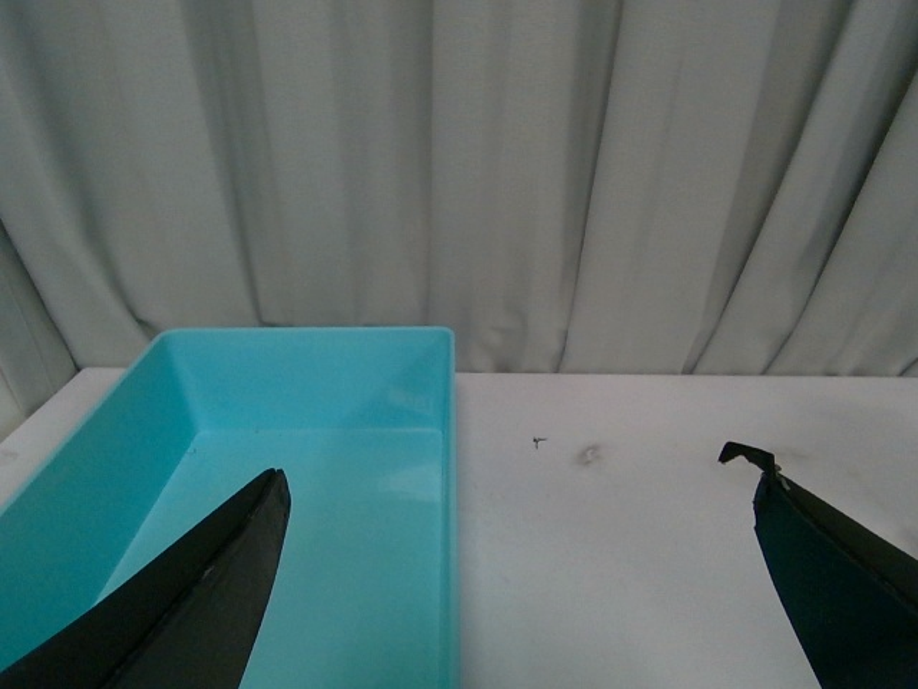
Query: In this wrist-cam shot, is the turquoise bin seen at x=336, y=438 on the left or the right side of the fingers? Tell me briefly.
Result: From what I can see, left.
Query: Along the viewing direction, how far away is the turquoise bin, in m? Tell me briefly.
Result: About 0.514 metres.
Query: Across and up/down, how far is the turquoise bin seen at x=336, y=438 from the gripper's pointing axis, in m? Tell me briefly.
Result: The gripper should go 0.118 metres left and 0.254 metres down.
